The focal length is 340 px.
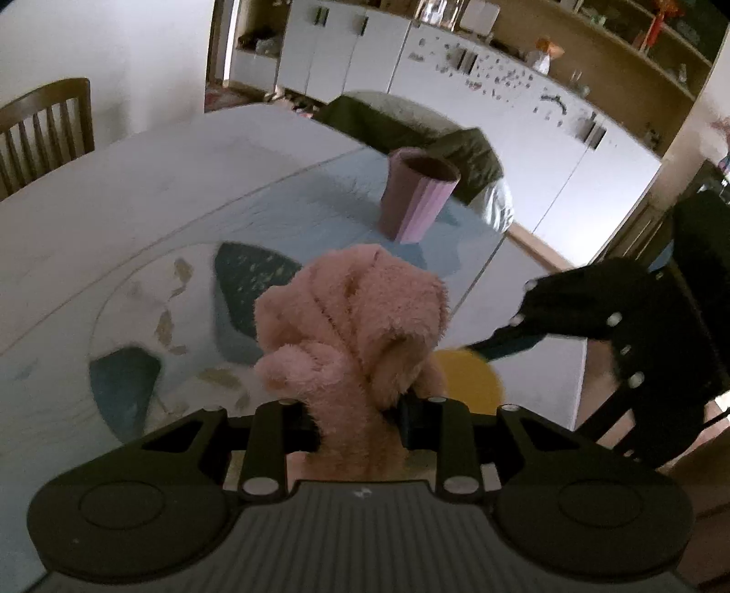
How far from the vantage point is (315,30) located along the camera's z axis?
1.83 m

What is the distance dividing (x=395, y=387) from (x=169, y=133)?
1.972 feet

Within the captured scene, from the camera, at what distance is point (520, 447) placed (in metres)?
0.07

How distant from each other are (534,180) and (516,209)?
0.738 ft

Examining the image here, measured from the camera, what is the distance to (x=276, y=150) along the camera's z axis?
1.648ft

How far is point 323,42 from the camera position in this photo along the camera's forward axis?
1872 mm

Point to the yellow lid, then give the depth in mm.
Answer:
(470, 381), 186 mm

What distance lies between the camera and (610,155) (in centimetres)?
137.4

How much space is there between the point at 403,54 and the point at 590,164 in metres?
1.28

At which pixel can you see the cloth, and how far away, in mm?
(351,319), 126 mm

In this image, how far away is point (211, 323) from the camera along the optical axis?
0.946 feet

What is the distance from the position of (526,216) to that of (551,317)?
2004 millimetres

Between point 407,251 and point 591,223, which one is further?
point 591,223

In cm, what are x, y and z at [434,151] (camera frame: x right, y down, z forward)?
(15.9, -33.7, 68.9)

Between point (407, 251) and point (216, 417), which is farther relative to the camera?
point (407, 251)

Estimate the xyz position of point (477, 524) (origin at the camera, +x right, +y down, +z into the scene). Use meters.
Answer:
(0.019, 0.036, 0.046)

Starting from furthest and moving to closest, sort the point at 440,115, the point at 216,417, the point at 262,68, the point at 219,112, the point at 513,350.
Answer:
1. the point at 262,68
2. the point at 440,115
3. the point at 219,112
4. the point at 513,350
5. the point at 216,417

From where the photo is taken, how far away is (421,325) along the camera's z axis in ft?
0.38

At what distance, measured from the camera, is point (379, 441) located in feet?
0.37
